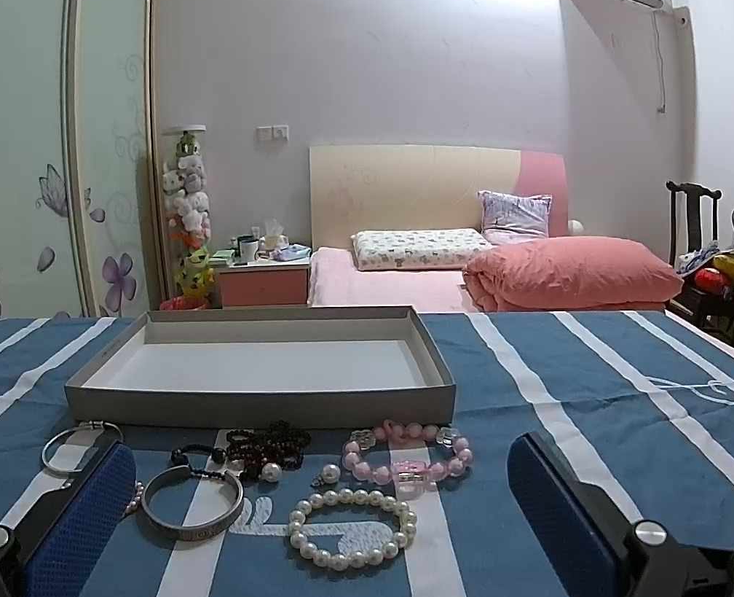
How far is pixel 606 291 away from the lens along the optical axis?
1297 mm

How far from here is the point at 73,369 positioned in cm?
42.4

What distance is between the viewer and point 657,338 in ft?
1.700

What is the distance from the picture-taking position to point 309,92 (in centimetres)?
227.5

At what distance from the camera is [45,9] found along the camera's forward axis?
1.077 metres

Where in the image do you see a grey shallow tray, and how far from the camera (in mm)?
(250, 402), 327 mm

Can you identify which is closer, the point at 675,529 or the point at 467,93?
the point at 675,529

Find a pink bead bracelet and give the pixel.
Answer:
(408,454)

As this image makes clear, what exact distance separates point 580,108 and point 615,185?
54.4 cm

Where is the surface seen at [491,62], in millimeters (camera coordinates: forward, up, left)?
(2302, 1371, -751)

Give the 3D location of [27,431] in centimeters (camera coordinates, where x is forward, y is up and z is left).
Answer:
(29.8, -11.6, 29.5)

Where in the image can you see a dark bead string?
(268,448)

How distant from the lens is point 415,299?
65.27 inches

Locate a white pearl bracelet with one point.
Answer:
(352, 529)

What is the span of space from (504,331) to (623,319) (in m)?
0.214

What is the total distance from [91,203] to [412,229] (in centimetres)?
162.2

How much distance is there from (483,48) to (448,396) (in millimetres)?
2544

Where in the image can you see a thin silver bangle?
(68, 448)

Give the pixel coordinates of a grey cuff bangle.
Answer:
(193, 505)

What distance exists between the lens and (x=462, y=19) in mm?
2218

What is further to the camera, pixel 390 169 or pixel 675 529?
pixel 390 169

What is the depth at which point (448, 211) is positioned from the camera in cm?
241.9

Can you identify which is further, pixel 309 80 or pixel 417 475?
pixel 309 80
